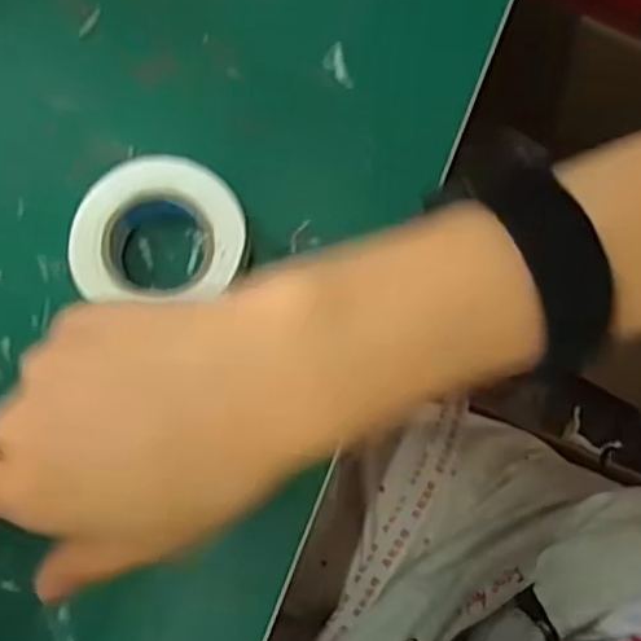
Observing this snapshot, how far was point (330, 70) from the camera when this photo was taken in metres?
0.330

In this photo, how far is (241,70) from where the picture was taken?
332 millimetres

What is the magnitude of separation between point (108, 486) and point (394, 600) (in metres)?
0.287

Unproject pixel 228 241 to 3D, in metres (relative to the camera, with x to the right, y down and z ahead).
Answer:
(-0.035, -0.030, 0.299)

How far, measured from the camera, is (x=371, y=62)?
329mm

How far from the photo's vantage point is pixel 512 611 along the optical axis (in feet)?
1.384

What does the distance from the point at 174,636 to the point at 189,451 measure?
17.5 cm

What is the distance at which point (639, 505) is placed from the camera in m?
0.457

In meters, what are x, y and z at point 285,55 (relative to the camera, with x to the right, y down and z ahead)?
(-0.014, -0.112, 0.332)

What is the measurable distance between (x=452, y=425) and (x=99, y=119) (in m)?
0.299

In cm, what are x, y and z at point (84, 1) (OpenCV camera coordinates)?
(-10.0, -13.5, 33.7)

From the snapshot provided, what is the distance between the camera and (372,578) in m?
0.450

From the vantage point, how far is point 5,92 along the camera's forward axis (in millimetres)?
327

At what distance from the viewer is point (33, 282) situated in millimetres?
320

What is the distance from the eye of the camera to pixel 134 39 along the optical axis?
1.100 feet

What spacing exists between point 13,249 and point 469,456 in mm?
302
